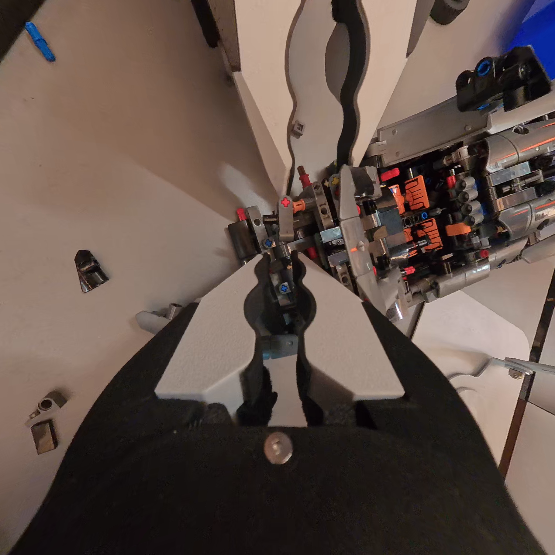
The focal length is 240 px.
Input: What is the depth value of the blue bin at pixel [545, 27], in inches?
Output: 8.6 in
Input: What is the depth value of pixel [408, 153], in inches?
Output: 6.1 in
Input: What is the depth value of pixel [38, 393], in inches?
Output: 5.4 in
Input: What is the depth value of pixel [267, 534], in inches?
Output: 1.5 in
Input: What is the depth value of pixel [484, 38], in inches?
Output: 9.7 in
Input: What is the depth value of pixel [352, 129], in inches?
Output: 4.9 in
